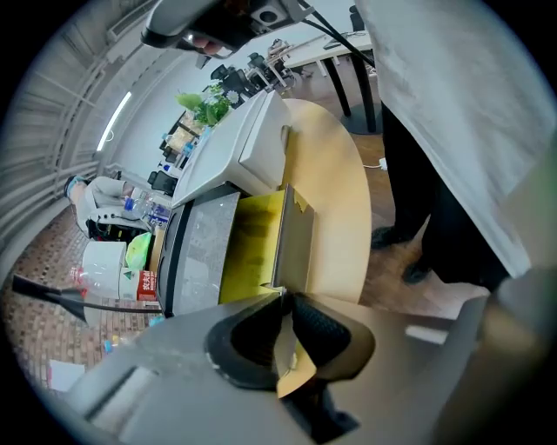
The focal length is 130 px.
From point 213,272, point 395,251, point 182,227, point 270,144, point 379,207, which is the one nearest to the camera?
point 213,272

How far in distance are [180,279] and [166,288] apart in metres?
0.038

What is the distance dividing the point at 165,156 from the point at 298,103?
3.320 m

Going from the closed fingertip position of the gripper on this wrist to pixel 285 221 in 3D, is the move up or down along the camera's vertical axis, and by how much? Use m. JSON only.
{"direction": "up", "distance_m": 0.056}

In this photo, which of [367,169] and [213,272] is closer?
[213,272]

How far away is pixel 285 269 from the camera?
107 mm

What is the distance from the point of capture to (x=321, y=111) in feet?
0.577

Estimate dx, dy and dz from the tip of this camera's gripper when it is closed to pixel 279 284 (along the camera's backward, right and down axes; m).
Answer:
(0.007, -0.009, -0.003)

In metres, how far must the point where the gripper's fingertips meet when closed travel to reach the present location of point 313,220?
0.067

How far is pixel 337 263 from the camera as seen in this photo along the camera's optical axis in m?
0.109

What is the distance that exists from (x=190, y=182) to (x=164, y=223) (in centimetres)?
27.9

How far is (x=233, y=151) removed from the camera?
12.0cm

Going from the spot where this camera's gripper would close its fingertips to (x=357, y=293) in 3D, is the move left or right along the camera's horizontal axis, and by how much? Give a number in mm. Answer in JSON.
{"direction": "right", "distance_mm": 55}

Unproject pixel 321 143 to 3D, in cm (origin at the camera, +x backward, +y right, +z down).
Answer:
(-15.7, 5.5, -10.8)

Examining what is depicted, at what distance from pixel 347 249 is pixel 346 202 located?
0.046 m

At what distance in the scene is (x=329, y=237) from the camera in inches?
4.73

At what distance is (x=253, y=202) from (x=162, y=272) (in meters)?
0.226

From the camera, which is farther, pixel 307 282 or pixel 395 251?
pixel 395 251

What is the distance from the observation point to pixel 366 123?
2.852 feet

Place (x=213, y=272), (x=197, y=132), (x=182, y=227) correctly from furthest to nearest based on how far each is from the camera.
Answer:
(x=197, y=132) → (x=182, y=227) → (x=213, y=272)

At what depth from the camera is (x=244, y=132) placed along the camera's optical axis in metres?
0.130

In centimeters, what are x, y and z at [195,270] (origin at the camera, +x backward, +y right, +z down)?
(-13.7, -10.2, 5.6)

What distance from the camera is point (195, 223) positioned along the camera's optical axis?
173mm

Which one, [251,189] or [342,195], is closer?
[342,195]

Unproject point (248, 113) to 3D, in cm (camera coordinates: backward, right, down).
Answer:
(-14.1, -4.3, -14.7)

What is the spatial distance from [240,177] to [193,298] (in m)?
0.150

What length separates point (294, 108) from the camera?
0.221 metres
